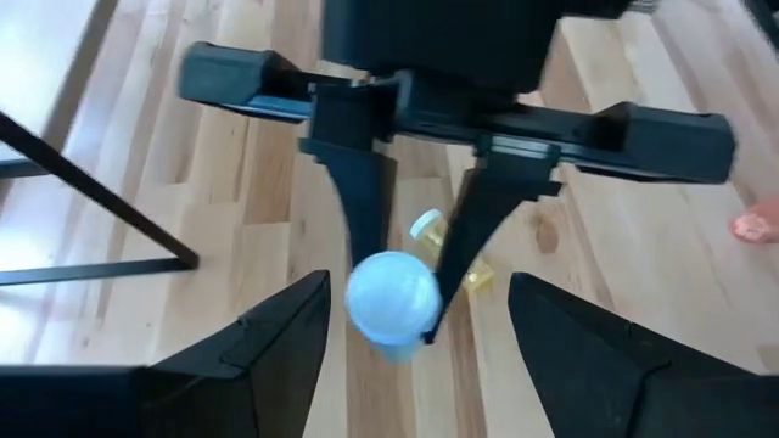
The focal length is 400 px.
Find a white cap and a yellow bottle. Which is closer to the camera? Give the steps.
White cap: at (393, 297), depth ≈ 10.6 cm
Yellow bottle: at (429, 229), depth ≈ 28.3 cm
Comparison: 10.6 < 28.3
Answer: white cap
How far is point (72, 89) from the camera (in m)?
0.19
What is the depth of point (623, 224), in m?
0.29
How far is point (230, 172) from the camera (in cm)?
33.0
